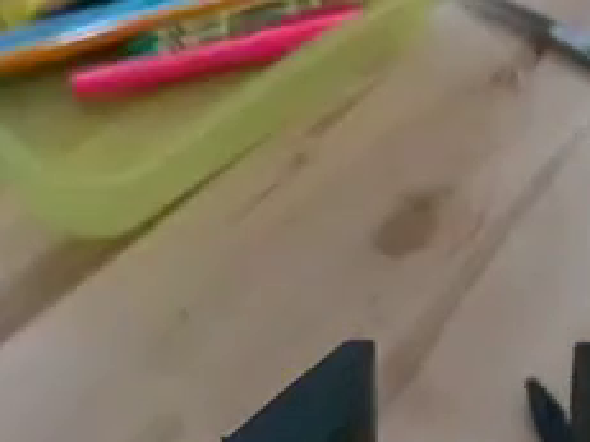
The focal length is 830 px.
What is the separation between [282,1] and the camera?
0.365 m

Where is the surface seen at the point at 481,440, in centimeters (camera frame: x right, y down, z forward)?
(5.8, 6.8, 25.0)

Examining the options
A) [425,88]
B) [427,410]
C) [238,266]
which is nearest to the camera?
[427,410]

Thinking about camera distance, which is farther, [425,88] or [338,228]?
[425,88]

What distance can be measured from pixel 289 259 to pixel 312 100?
79 millimetres

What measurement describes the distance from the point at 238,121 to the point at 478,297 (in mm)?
105

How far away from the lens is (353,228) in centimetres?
29.9

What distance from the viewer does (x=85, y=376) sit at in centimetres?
25.2

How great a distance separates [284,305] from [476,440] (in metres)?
0.076

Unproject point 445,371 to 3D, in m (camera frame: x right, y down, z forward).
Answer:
(0.050, 0.049, 0.265)

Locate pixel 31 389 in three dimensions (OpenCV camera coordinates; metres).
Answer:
(-0.074, 0.049, 0.248)

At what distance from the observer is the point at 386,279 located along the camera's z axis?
0.286 metres

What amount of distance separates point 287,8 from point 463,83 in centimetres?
8.3

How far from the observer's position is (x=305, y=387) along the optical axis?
3.57 inches

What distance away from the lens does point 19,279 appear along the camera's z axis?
0.888 feet

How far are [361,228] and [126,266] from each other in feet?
0.269

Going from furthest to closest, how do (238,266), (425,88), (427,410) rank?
(425,88) → (238,266) → (427,410)

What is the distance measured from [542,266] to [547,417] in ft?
0.213

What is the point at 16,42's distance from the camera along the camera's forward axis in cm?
32.3

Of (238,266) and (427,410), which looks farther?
(238,266)

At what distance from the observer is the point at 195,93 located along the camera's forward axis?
33.4 centimetres

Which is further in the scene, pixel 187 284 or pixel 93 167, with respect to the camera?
pixel 93 167

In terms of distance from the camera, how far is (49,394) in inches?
9.72
